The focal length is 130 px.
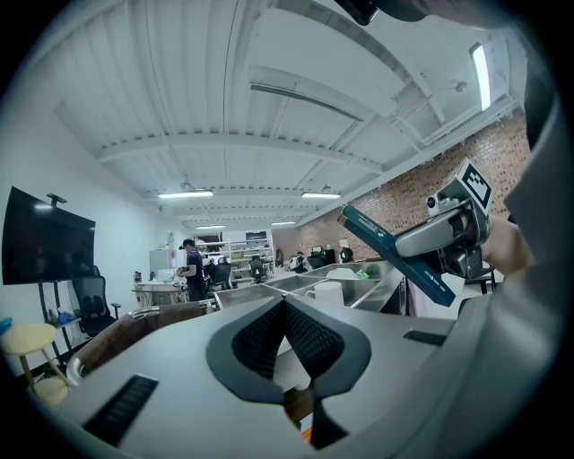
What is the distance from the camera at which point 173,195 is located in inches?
85.47

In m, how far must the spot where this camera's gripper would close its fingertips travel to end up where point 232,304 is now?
0.555

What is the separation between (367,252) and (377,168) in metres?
2.300

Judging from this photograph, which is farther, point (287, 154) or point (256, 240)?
point (256, 240)

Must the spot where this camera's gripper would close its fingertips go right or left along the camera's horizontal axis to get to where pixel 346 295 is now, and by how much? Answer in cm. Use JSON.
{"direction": "right", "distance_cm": 22.1}

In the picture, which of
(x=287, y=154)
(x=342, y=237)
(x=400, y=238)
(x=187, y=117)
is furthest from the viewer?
(x=342, y=237)

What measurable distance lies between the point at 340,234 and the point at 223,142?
156.62 inches

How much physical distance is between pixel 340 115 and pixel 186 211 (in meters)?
4.779

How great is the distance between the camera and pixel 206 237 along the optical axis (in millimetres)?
4367

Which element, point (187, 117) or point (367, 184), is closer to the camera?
point (187, 117)

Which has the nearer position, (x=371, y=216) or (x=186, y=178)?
(x=186, y=178)

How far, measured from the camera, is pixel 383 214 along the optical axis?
10.514ft

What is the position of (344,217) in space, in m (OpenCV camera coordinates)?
(0.078, -0.016, 0.174)

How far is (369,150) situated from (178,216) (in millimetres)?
5663

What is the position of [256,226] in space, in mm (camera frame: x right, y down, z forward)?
(-1022, -95, 4531)

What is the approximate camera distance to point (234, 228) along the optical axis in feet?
14.165

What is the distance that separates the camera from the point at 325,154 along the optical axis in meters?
2.335

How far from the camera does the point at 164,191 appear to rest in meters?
2.597

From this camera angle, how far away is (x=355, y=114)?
136.9 centimetres

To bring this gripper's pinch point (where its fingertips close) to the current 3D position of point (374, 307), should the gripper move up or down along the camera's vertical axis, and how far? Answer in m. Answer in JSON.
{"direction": "down", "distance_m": 0.171}

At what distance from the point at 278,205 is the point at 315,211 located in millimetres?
1293

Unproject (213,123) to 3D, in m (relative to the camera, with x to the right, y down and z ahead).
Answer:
(-1.020, -1.465, 1.447)

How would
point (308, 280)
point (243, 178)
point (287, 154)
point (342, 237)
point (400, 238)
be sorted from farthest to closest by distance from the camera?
point (342, 237) > point (243, 178) > point (287, 154) > point (308, 280) > point (400, 238)

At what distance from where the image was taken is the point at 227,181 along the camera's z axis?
2996 mm

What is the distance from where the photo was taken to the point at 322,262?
347.0 centimetres

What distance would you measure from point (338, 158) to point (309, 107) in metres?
1.240

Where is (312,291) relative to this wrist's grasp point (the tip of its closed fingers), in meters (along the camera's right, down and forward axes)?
(0.075, 0.151, 0.302)
